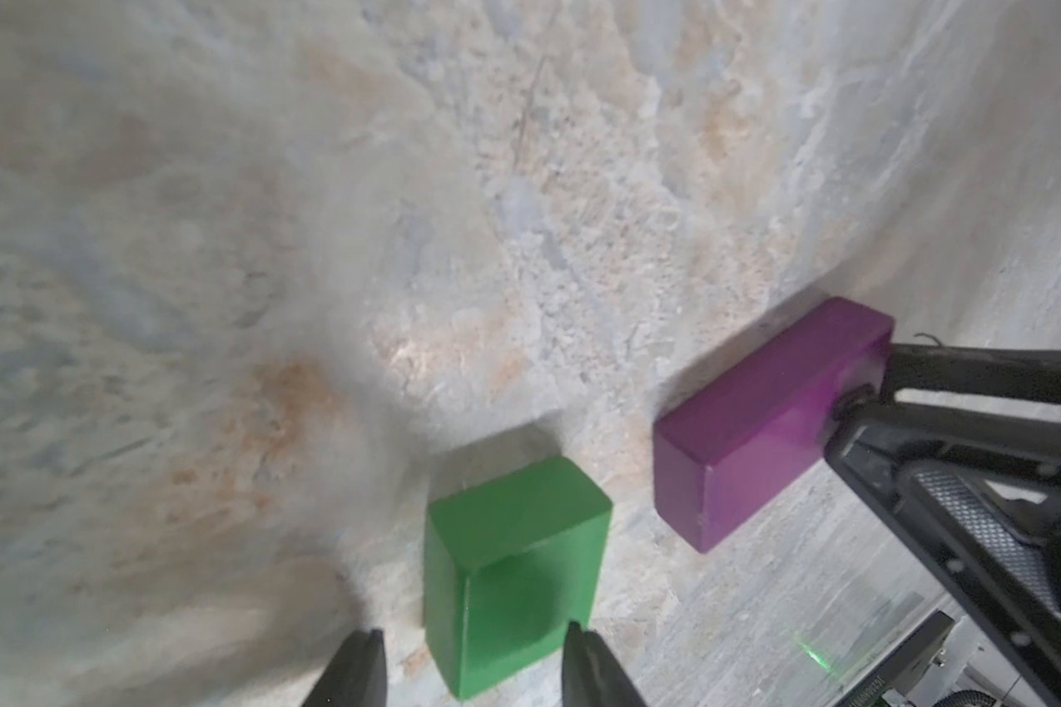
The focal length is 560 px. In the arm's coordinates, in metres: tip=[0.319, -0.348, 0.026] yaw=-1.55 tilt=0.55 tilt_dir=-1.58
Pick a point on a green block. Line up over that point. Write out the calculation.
Green block: pixel (514, 527)
Where the gripper would land: (477, 650)
Gap right in the picture ≈ 0.005 m
Gap up in the picture ≈ 0.024 m
Picture right, in the arm's axes = (cos(yaw), sin(yaw)) = (cos(-1.55), sin(-1.55)) = (0.021, -1.000)
Picture up, in the arm's axes = (-sin(yaw), cos(yaw)) = (1.000, 0.021)
Move = gap right · picture right + gap up · picture up = 0.005 · (0.021, -1.000) + 0.024 · (1.000, 0.021) = (0.024, -0.004) m
New position = tip + move = (0.319, -0.348) + (0.024, -0.004) = (0.343, -0.352) m
Length of the move = √(0.024² + (-0.004)²) = 0.024 m
Lined up already (within 0.02 m)? 0.024 ≥ 0.02, so no
